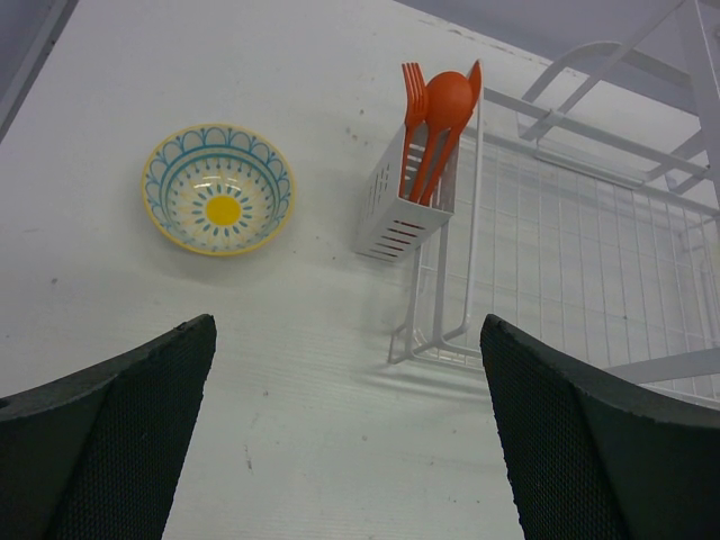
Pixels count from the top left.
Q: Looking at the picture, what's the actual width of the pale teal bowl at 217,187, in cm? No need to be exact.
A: 12 cm
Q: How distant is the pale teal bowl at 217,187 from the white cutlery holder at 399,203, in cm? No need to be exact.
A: 18 cm
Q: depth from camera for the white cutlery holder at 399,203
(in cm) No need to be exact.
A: 33 cm
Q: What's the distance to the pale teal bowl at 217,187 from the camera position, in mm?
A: 400 mm
